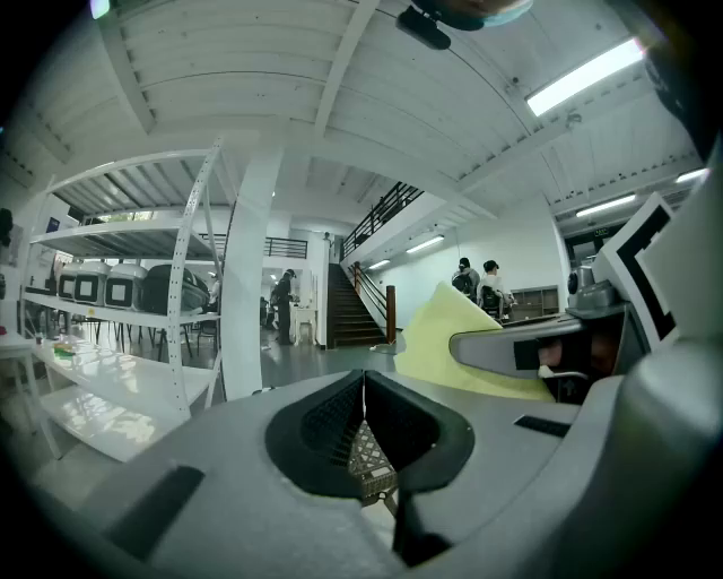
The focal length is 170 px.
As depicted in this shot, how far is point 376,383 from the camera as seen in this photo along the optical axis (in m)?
0.092

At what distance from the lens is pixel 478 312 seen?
0.127m

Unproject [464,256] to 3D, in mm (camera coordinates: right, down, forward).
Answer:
(2219, -659, 3292)

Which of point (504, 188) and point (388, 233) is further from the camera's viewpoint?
point (388, 233)

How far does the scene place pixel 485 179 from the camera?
176.6 centimetres

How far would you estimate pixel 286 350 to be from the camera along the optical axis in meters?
3.046

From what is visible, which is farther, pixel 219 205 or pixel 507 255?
pixel 507 255

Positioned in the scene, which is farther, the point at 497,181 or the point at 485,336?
the point at 497,181

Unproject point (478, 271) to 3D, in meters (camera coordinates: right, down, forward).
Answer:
(2.343, -0.299, 3.010)

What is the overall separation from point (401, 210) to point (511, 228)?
7.218 ft

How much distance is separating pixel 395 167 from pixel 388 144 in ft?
0.969

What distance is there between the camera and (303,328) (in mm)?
3599

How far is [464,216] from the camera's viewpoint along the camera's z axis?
3.152 meters

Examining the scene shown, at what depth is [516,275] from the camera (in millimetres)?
2365

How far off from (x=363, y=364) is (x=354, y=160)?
2746 mm

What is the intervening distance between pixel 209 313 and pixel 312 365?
188.1 centimetres

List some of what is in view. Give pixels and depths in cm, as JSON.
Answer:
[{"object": "cloth", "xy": [432, 328], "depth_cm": 15.5}]

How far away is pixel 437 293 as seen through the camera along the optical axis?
0.155 metres
